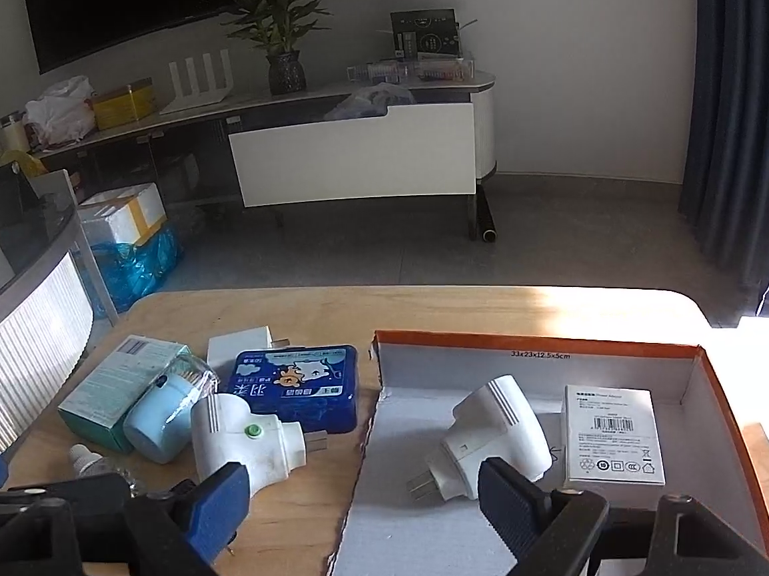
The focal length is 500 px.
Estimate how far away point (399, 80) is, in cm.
113.6
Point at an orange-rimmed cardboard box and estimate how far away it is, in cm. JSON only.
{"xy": [402, 551], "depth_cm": 24.9}
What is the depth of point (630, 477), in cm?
23.2
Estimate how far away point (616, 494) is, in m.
0.24
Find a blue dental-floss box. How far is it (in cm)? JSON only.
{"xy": [306, 386], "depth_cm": 31.8}
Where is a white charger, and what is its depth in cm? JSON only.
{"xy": [494, 419], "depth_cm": 24.8}
